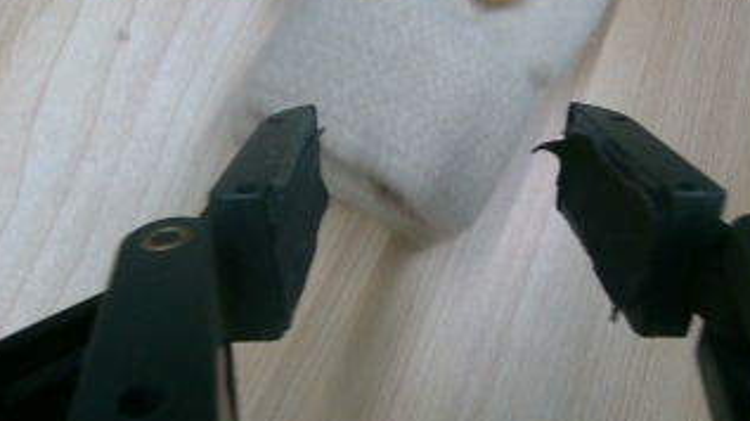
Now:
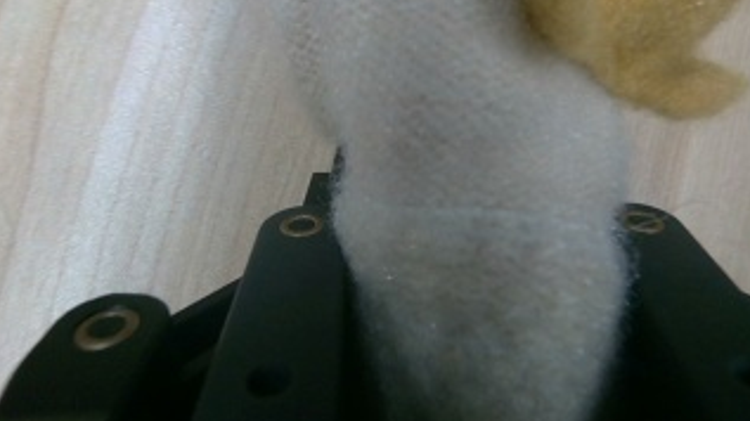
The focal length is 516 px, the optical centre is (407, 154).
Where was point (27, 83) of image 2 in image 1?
out of view
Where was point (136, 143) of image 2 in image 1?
[253, 6]
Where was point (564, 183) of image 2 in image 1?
[518, 27]
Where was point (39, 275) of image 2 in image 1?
[179, 72]
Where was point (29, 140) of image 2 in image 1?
out of view
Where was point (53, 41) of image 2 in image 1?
out of view
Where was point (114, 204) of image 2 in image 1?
[234, 39]
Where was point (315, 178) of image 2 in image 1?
hidden
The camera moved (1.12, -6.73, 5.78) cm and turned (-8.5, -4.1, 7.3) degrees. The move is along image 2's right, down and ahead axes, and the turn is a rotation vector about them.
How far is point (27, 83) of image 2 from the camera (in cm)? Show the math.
Match in image 1: out of view, so can't triangulate
Depth ≈ 11.1 cm
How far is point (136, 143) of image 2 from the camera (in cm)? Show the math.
Match in image 1: (253, 6)
Lens distortion: small
Without the rotation = (253, 6) rotated by (8.5, 4.1, -7.3) degrees = (263, -57)
Disparity in y = -57 - 143 = -200 px
Pixels from centre = -57 - 154 = -211 px
Depth = (focal length · move down - pixels from centre · move ahead) / disparity = (516 · (-6.73) - (-211) · 5.78) / (-200) = (-3472.68 - (-1219.58)) / (-200) = -2253.1 / (-200) = 11.3 cm
